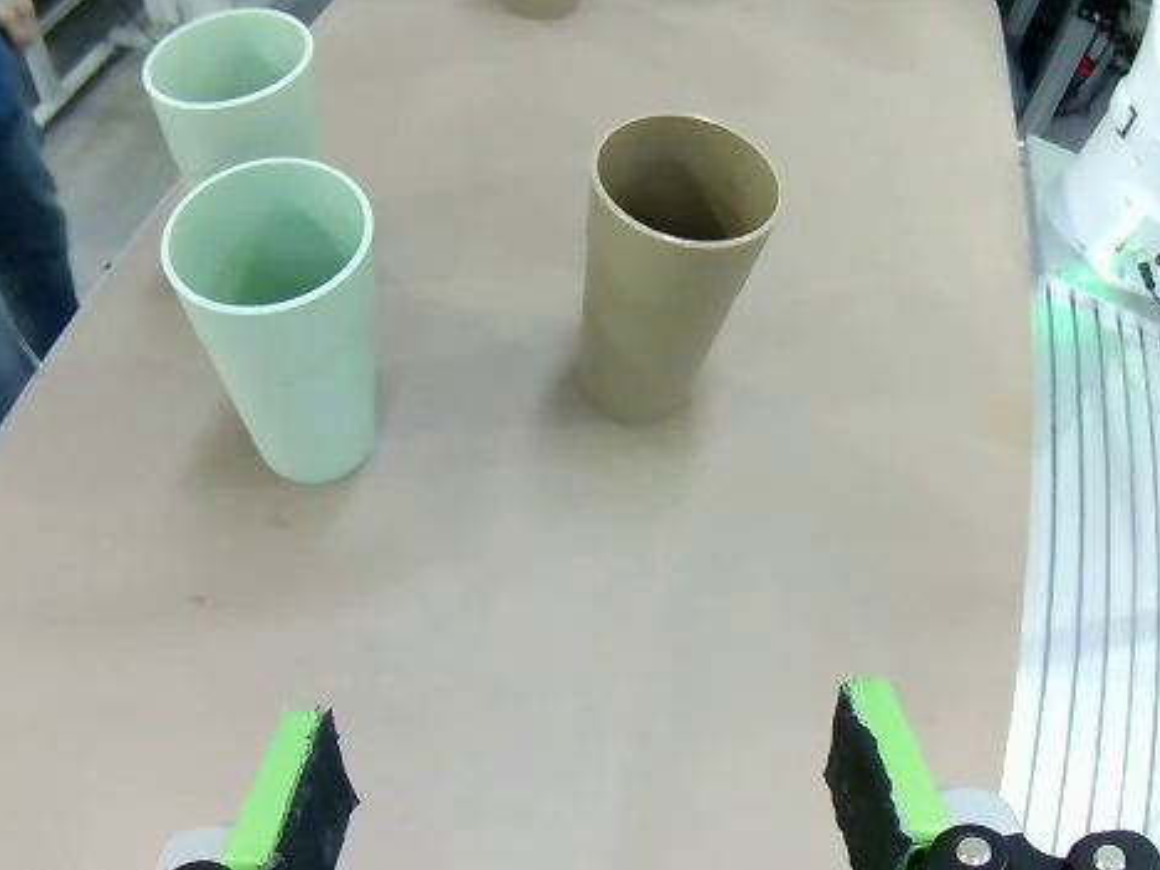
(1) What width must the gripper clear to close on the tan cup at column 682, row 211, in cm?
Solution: 7
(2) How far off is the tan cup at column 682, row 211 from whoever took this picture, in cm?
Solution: 45
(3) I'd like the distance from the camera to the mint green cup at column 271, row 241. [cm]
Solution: 41
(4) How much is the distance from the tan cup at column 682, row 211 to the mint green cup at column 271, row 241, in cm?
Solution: 21
